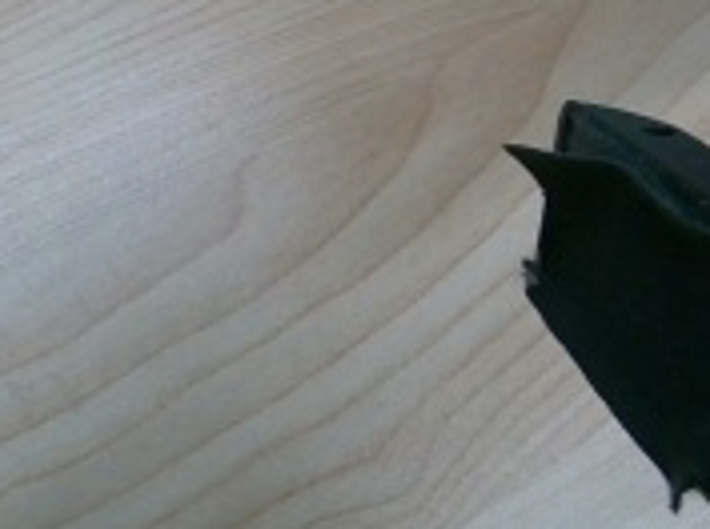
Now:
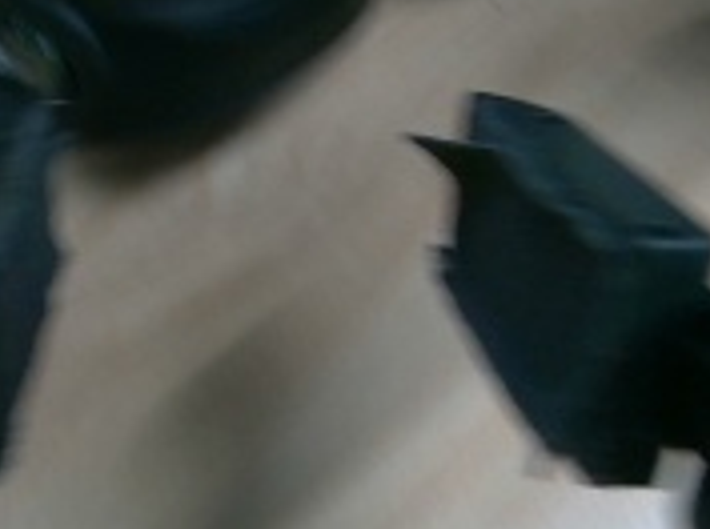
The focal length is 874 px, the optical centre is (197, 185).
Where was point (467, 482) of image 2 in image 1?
out of view
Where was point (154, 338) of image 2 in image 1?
out of view
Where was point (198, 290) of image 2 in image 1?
out of view
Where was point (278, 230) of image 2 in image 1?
out of view
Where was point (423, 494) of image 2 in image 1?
out of view
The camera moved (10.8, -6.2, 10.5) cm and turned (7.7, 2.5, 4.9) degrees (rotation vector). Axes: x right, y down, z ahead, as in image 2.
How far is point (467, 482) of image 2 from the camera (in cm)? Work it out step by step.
Same point in image 1: out of view, so can't triangulate
Estimated depth ≈ 12.5 cm
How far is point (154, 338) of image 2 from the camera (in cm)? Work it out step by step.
Same point in image 1: out of view, so can't triangulate
Estimated depth ≈ 13.5 cm
